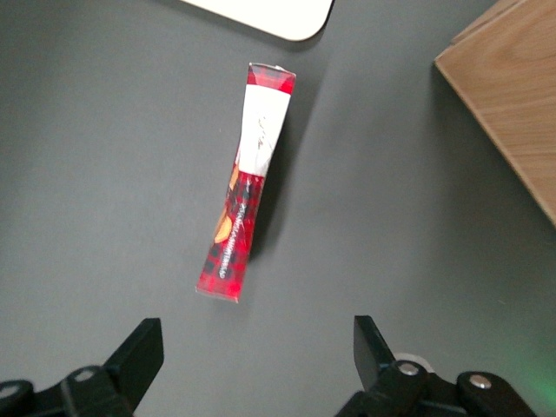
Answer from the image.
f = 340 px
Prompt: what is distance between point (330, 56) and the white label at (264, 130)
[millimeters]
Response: Close to 157 mm.

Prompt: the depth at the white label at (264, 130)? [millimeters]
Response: It's 281 mm away.

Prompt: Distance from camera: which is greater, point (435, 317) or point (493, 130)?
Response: Point (435, 317) is more distant.

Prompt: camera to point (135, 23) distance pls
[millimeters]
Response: 365 mm from the camera.

